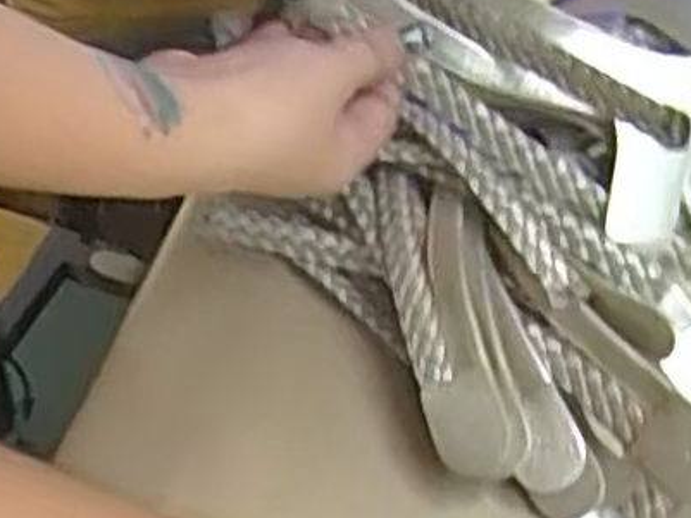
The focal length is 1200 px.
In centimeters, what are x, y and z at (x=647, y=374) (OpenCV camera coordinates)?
(10.2, 3.9, 39.9)

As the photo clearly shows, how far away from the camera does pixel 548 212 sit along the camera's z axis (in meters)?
0.432

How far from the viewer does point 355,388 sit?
0.454 metres

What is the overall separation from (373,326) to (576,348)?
0.086m

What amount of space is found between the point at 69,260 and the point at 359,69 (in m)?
0.889

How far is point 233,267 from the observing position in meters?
0.484

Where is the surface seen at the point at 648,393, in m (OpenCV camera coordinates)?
(0.103, 0.046, 0.398)

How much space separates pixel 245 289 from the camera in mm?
477

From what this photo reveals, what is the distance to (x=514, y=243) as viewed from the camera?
1.384 ft

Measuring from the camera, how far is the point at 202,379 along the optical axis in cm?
46.6

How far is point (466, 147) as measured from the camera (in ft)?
1.461

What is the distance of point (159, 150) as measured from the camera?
346 mm

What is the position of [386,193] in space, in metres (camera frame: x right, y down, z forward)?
(0.017, -0.025, 0.467)

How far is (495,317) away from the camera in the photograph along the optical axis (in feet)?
1.408

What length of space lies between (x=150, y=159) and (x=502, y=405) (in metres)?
0.146

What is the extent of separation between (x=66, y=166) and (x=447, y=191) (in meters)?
0.169
